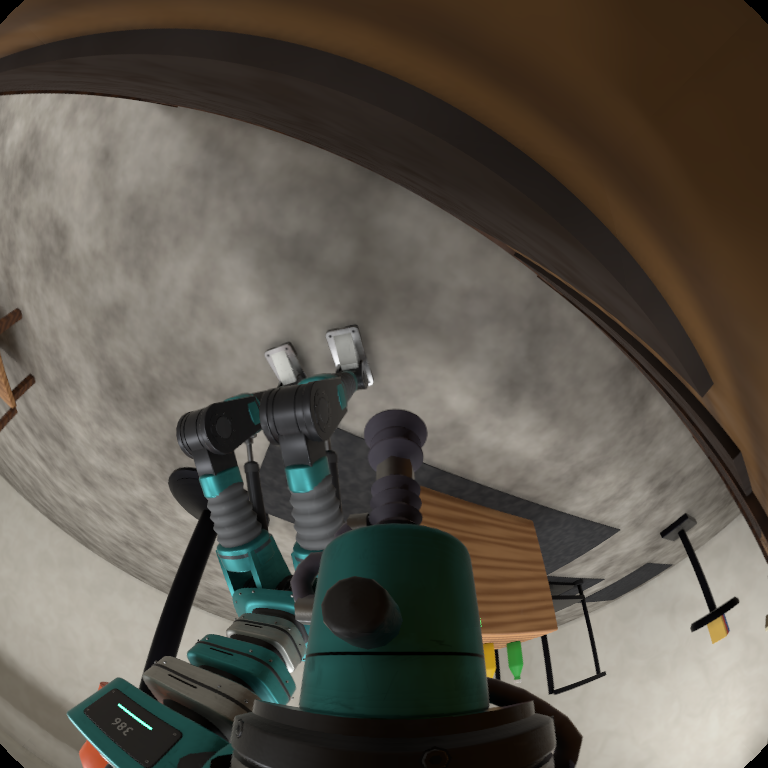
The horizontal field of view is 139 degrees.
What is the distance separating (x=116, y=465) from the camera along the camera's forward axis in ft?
4.541

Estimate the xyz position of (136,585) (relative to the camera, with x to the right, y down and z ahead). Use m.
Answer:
(-4.044, 3.293, 3.306)

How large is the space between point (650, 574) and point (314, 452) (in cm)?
439.3

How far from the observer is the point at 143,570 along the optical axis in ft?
9.356

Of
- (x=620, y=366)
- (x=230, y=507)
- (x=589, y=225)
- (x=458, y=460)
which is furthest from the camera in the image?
(x=458, y=460)

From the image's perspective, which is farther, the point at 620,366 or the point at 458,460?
the point at 458,460

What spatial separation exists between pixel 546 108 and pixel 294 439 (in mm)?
482

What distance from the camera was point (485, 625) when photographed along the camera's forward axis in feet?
2.706

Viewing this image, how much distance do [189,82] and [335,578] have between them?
185 mm

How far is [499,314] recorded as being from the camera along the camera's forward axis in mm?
812

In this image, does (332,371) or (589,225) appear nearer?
(589,225)

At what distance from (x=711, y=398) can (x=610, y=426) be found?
1192 mm

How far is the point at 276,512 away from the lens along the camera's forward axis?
1408 mm

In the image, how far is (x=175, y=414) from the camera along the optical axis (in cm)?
109.1

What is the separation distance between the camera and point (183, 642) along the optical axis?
10.098 feet

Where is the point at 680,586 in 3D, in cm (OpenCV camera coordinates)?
(376.5, 257.1, 214.3)

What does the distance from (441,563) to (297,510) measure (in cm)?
46.3

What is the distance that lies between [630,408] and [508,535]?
0.749 metres

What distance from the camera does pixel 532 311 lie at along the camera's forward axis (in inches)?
31.45

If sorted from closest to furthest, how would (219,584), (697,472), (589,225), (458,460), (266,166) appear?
(589,225) < (266,166) < (458,460) < (697,472) < (219,584)

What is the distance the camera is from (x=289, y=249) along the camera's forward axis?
73.6 cm

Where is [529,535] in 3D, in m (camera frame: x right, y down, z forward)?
(0.694, 0.722, 1.285)

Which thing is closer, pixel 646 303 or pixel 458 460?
pixel 646 303
